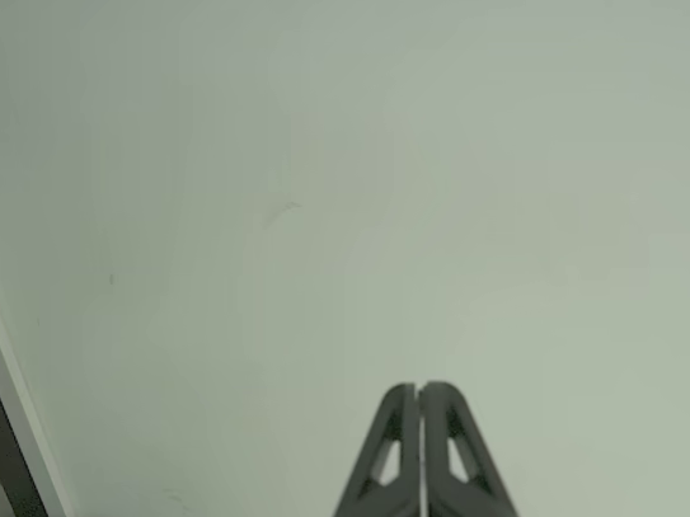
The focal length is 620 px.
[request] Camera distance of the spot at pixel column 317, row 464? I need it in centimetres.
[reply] It's roughly 69.6 cm from the lens.
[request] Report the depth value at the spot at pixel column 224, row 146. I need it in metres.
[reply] It's roughly 0.572 m from the lens.
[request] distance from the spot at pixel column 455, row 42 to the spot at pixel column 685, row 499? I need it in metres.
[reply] Around 0.562 m.
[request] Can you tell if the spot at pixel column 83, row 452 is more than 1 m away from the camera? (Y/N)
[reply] N
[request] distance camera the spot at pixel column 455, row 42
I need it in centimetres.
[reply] The depth is 51.7 cm.
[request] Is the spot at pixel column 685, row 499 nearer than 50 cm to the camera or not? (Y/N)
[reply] N
